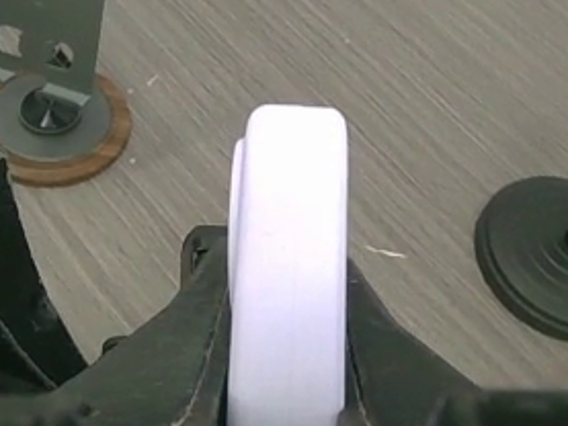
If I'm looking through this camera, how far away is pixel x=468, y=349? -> About 17.4 in
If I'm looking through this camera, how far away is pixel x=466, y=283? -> About 18.4 in
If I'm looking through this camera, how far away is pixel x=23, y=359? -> About 7.0 in
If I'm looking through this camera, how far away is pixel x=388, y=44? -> About 22.5 in
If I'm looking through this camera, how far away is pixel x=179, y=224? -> About 18.0 in
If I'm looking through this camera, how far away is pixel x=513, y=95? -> About 22.2 in
